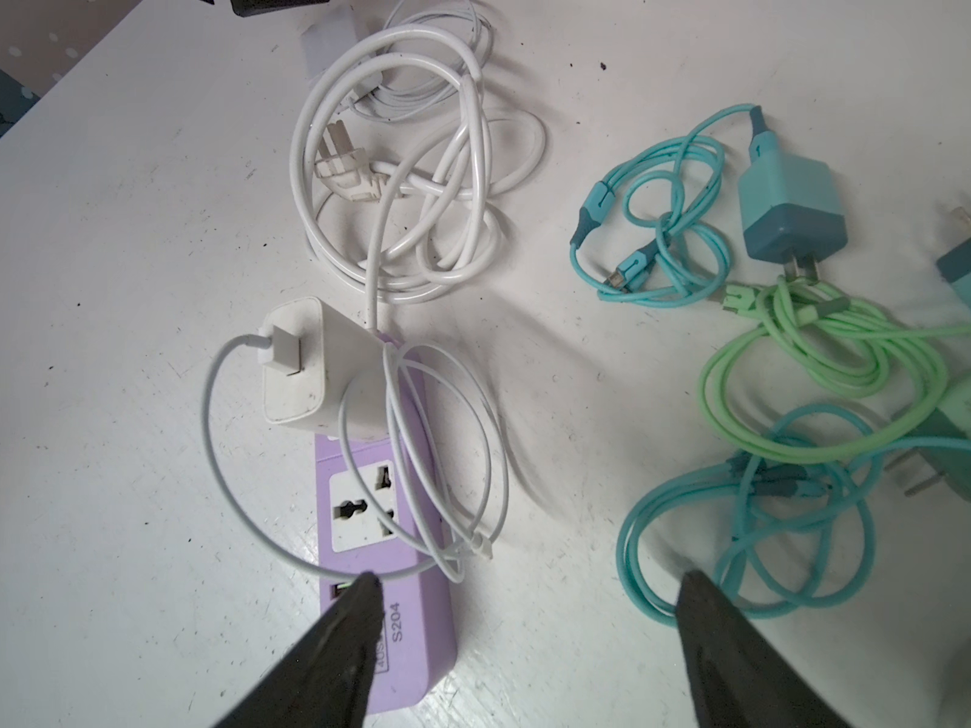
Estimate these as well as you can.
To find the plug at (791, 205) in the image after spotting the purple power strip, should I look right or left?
right
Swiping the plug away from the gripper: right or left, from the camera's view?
right
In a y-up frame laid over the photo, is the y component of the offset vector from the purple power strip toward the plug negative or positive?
positive
